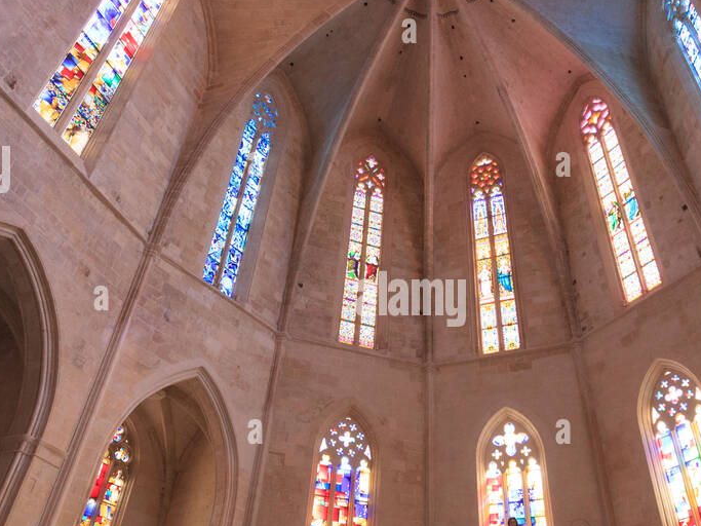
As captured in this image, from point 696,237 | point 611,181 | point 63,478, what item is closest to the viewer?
point 63,478

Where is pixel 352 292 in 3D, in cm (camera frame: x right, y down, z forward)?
(9, 73, 1575)

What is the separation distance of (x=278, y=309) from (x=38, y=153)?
5.78m

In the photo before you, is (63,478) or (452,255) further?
(452,255)

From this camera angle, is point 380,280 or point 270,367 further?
point 380,280

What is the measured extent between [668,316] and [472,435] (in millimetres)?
4475

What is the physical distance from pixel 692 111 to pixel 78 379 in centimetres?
1188

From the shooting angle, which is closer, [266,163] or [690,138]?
[690,138]

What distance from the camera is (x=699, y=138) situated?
12.4 meters

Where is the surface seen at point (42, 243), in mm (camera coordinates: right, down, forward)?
(-4279, -209, 9939)

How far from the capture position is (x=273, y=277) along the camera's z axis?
14839mm

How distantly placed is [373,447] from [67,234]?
6841mm

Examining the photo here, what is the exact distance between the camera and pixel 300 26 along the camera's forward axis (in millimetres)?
15425

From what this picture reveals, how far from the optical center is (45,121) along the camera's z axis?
1047 centimetres

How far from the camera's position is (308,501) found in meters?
12.2

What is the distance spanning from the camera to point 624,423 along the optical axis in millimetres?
11946

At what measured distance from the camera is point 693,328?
449 inches

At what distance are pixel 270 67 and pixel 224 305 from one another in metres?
5.21

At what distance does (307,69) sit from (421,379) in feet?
27.2

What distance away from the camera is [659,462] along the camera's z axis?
11136 millimetres

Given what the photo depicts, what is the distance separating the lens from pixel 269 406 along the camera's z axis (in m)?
13.1

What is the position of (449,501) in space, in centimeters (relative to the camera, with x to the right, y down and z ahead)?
(194, 469, 1256)

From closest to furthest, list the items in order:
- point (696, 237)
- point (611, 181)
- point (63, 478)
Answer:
point (63, 478)
point (696, 237)
point (611, 181)
